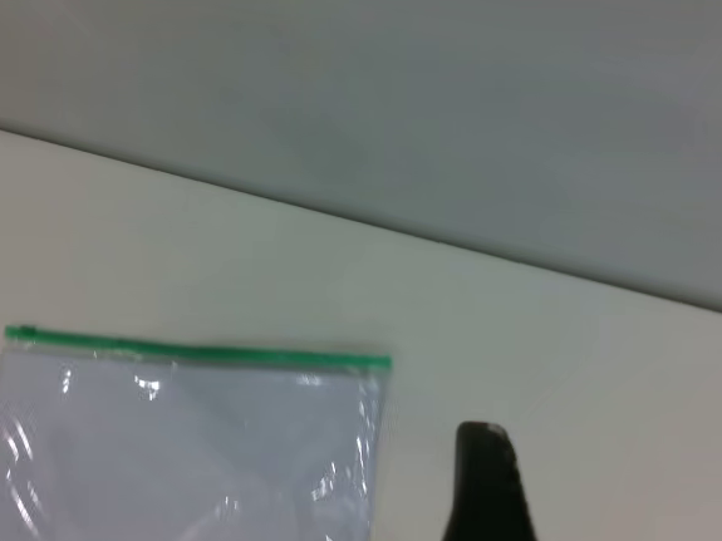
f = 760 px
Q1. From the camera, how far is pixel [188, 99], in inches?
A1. 23.1 inches.

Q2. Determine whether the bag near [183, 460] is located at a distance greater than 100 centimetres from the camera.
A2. No.

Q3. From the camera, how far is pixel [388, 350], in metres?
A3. 0.645 metres.

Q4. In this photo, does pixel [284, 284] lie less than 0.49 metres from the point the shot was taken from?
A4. No.

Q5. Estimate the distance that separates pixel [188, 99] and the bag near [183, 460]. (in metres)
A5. 0.282 metres.

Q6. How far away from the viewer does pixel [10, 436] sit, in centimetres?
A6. 61.5 centimetres.

